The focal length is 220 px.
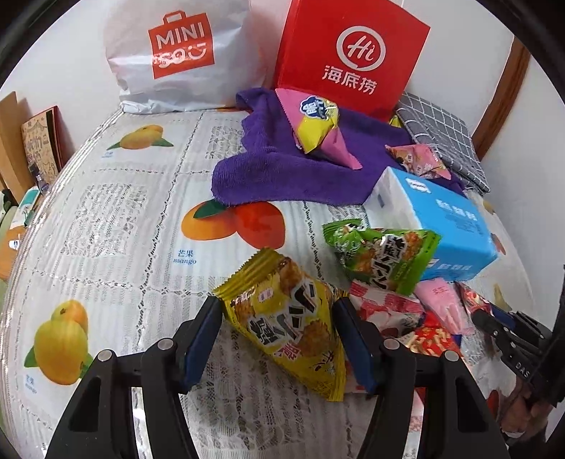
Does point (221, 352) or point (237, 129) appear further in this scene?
point (237, 129)

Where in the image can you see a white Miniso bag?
(177, 56)

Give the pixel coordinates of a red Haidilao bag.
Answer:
(350,56)

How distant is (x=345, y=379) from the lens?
0.302 ft

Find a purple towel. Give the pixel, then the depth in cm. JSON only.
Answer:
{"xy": [282, 167], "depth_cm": 17.9}

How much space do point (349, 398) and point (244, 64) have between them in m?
0.393

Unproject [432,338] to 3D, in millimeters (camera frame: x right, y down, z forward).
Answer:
(97, 68, 105)

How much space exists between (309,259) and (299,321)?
90 mm

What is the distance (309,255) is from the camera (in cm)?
16.9

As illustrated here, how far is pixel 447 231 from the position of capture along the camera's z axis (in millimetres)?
142

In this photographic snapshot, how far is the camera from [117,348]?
0.092m

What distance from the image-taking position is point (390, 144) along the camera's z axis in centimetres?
35.2

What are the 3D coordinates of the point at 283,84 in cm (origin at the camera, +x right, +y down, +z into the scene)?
(0.2, -23.9, 30.7)

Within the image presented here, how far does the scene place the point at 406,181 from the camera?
0.168 m

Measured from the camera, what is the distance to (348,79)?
29.6 cm

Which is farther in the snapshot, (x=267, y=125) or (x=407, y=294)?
(x=267, y=125)

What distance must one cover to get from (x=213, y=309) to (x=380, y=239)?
0.109 meters

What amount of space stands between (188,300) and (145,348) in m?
0.044

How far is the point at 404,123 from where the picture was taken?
350mm
